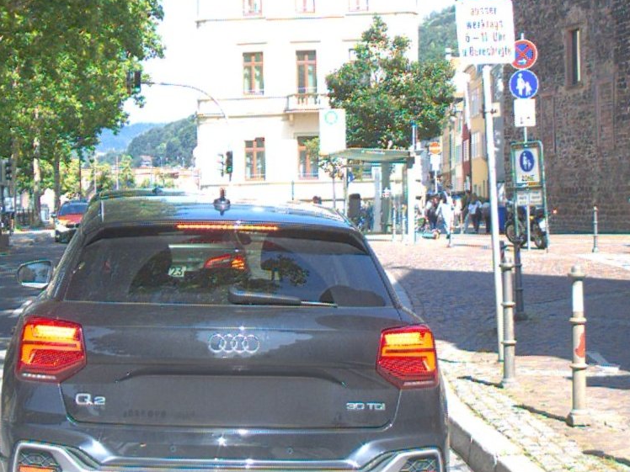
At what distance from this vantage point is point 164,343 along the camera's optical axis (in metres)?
4.78

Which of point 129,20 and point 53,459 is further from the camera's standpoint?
point 129,20

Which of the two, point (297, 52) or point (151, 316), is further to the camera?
point (297, 52)

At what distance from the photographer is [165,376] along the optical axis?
15.8 feet

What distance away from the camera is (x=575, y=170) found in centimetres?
5001

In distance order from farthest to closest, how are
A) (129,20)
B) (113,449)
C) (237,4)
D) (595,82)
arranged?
(237,4) → (595,82) → (129,20) → (113,449)

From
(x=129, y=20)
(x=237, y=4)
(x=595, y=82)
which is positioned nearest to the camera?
(x=129, y=20)

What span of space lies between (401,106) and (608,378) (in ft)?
112

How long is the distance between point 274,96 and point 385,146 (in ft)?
82.5

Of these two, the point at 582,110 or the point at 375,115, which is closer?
the point at 375,115

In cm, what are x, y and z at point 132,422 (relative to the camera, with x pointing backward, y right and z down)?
(-483, -65, 64)

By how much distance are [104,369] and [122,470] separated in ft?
1.14

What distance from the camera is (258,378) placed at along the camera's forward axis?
5.01m

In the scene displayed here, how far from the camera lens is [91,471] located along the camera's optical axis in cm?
482

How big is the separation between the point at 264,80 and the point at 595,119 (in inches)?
952

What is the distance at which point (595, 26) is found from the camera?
158 ft

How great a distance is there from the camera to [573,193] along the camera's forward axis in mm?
49998

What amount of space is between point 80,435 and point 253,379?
2.14 ft

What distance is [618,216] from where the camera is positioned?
1831 inches

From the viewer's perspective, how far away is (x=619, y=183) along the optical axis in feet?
153

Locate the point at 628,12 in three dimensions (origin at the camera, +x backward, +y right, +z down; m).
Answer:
(-45.51, 10.20, -7.01)

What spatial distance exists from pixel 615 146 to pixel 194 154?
89.6 feet

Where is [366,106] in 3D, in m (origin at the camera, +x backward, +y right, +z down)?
(-43.16, 1.60, -3.89)
